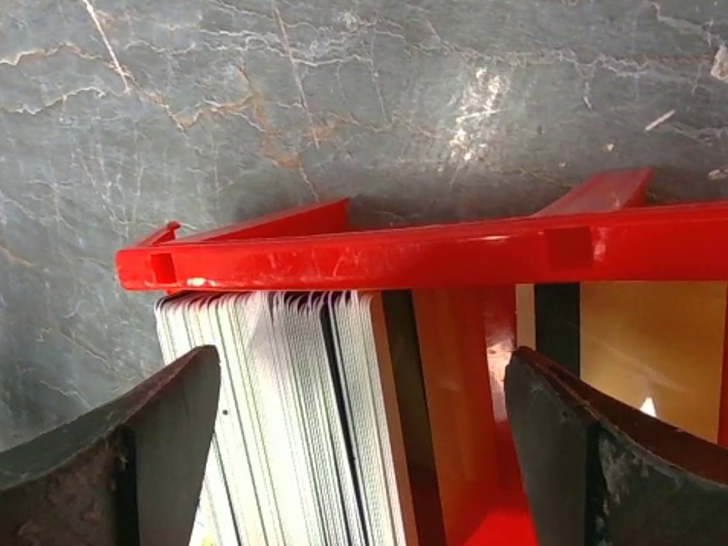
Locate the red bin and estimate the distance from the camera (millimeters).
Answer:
(493,249), 99 millimeters

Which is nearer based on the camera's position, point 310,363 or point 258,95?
point 310,363

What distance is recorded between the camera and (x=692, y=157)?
15.0 cm

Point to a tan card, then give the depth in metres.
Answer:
(646, 348), 0.162 metres

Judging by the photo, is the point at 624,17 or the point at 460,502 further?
the point at 460,502

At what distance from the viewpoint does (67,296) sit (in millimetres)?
290

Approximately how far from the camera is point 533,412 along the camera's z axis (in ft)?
0.407

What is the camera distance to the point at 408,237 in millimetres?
111

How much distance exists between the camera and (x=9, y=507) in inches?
2.44

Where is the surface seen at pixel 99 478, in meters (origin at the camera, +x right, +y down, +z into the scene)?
(-0.037, 0.029, 0.083)

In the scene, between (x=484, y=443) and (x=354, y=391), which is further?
(x=484, y=443)

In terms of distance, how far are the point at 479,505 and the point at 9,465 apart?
5.64 inches

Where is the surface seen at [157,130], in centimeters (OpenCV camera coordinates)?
(-8.0, -5.5, 23.4)

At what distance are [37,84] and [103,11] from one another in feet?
0.177

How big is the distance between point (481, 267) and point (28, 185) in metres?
0.257

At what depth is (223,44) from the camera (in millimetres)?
209

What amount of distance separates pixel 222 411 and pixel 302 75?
110mm

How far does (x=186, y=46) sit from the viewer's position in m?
0.217

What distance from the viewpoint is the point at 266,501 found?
174 mm
